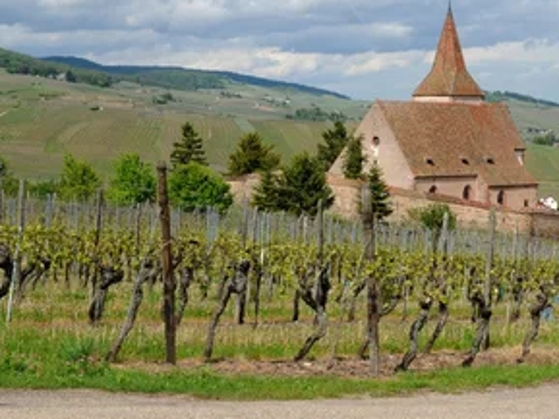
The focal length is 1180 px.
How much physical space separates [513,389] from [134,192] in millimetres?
55192

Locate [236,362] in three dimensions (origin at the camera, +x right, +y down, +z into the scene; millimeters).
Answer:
(-615, 2236, 17383)

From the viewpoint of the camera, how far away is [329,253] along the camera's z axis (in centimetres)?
2614

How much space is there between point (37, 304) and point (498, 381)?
435 inches

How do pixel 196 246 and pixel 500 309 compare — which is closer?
pixel 196 246

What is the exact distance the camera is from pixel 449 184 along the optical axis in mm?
77083

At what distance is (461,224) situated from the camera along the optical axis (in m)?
69.3

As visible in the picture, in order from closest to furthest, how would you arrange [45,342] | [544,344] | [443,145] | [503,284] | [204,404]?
[204,404] → [45,342] → [544,344] → [503,284] → [443,145]

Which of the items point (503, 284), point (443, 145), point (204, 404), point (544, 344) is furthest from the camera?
point (443, 145)

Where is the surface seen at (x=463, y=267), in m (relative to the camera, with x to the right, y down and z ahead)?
(4.27, 1.35, 27.19)

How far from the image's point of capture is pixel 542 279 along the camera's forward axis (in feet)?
84.2

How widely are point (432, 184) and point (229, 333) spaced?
56.3 meters

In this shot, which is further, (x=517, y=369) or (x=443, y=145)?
(x=443, y=145)

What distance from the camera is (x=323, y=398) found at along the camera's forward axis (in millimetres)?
14130

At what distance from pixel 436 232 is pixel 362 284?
18.7 m

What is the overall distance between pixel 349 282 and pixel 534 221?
44.4 m

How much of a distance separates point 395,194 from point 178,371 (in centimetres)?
5856

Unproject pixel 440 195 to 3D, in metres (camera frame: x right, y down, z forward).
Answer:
(9.84, -0.83, 71.82)

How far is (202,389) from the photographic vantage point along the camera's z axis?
553 inches

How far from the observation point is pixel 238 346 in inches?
727

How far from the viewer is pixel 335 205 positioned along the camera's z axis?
7288 centimetres

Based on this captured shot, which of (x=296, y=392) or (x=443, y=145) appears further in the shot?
(x=443, y=145)

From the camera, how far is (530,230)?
2649 inches
